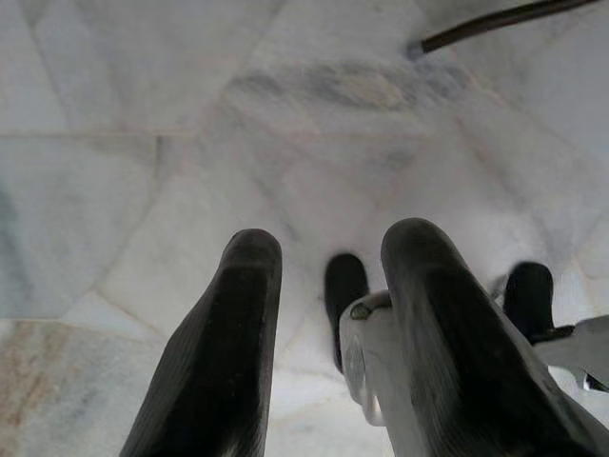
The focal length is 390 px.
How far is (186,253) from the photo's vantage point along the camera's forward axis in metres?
0.642

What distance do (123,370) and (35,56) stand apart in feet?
1.803

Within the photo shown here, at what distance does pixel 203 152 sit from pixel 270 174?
118mm

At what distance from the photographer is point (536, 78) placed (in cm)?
63.5

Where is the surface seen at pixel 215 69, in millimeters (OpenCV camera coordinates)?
(-156, -265, 639)

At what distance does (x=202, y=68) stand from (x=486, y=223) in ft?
1.761

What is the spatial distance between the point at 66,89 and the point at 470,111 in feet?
2.219

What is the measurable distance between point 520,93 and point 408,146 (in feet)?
0.671

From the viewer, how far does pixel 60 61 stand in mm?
647

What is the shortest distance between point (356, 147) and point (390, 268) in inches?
22.18

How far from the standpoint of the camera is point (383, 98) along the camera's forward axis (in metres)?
0.636

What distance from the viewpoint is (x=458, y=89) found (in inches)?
25.00

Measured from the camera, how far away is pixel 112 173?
644 mm

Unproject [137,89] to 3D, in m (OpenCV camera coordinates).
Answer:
(-0.287, -0.232, 0.642)

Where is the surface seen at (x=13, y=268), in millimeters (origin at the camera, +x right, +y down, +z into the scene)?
(-499, 68, 648)

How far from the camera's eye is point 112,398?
0.646m

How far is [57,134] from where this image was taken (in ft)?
2.120

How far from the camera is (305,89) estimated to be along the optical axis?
638mm
